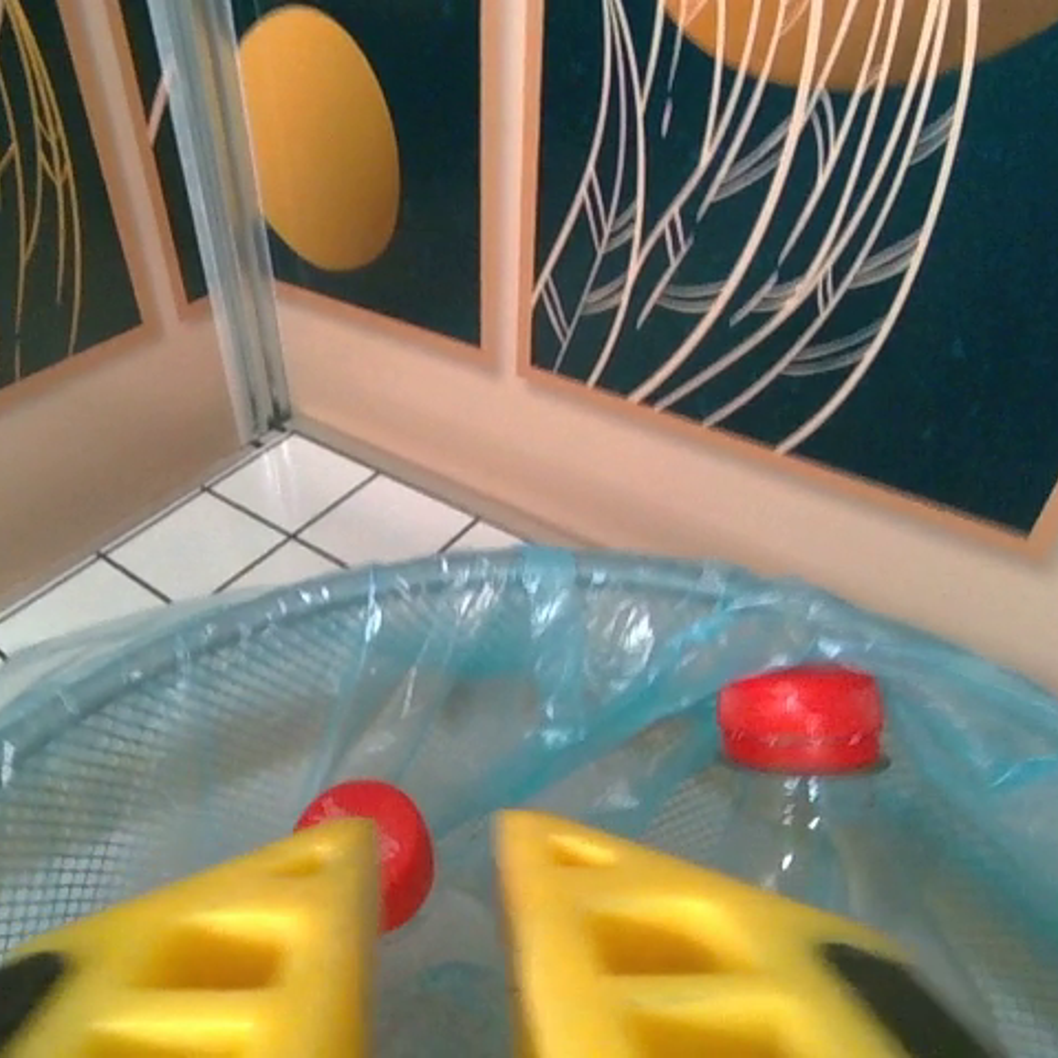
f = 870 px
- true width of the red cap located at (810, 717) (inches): 0.8
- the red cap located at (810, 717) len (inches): 1.2
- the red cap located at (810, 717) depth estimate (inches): 6.6
